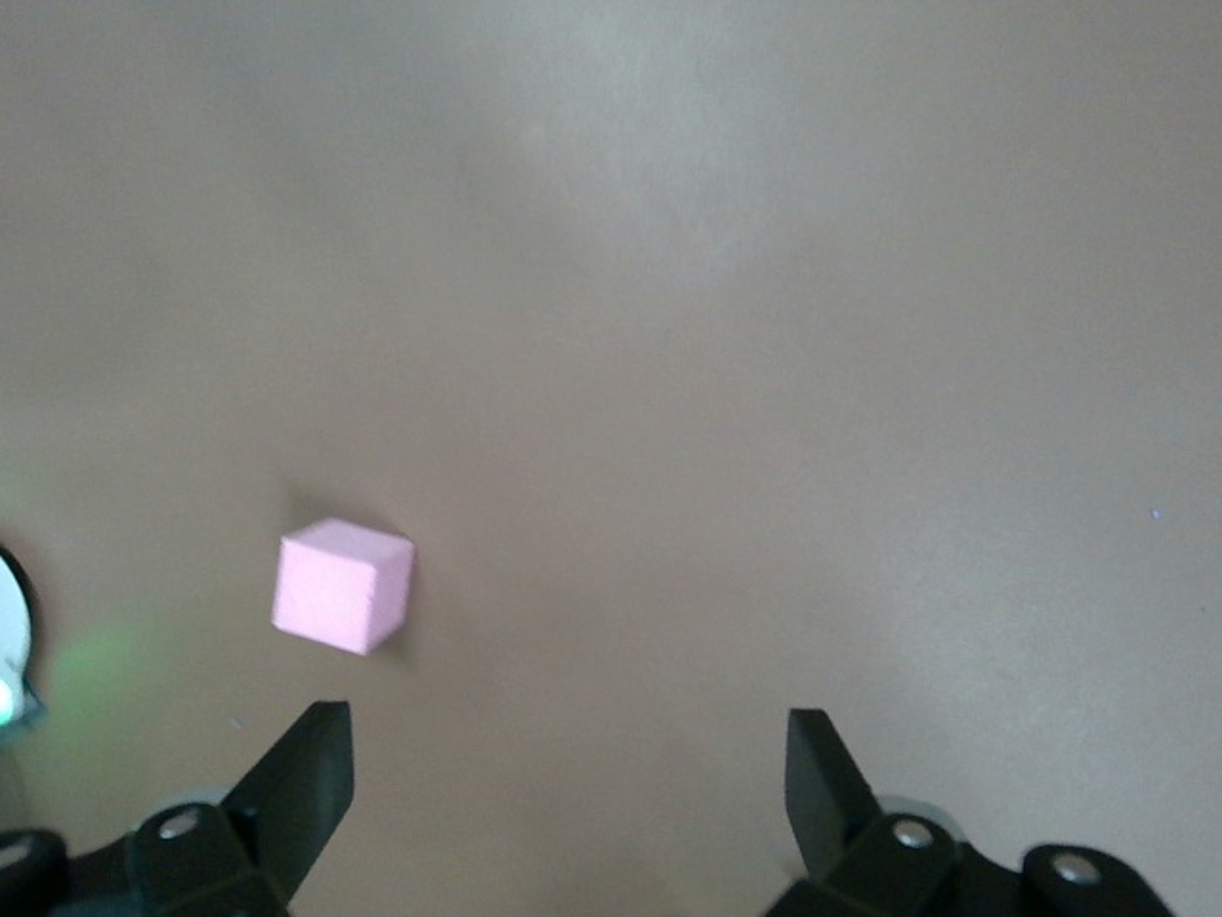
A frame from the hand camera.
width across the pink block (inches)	3.3
